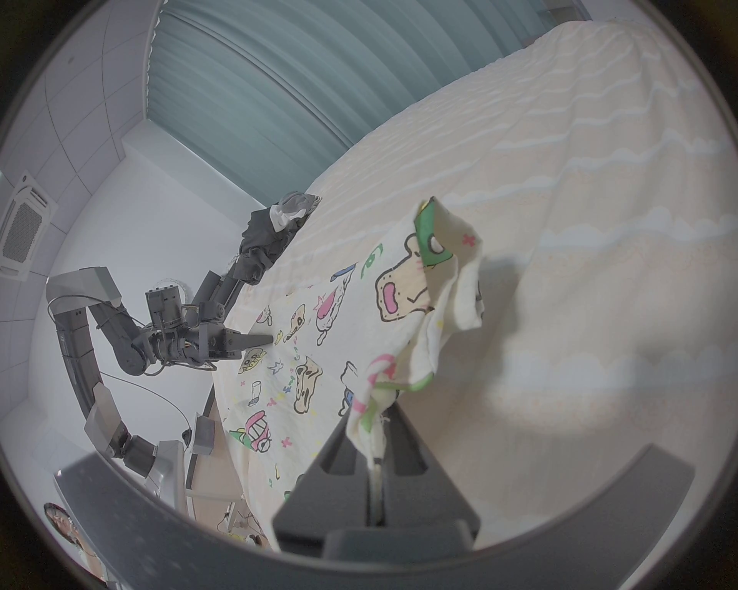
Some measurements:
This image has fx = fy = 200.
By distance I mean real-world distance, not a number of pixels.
How distant is the spot at (410, 148) from the spot at (464, 151)? A rough figure will do. Reply in plain English. I'd say 0.19 m.
Guess how far the spot at (230, 351) is from the lens. A rough figure will do. Reply in plain English. The spot at (230, 351) sits about 0.25 m away.
What is the depth value of the spot at (321, 150)? A rough figure will do. Reply in plain English. Approximately 1.49 m.
How far would I have to move to get from the spot at (314, 232) to the spot at (321, 150) in a straight line? A rough figure will do. Reply in plain English. ~1.51 m
Can you tell if the spot at (410, 148) is more than 0.2 m away from the camera? Yes.
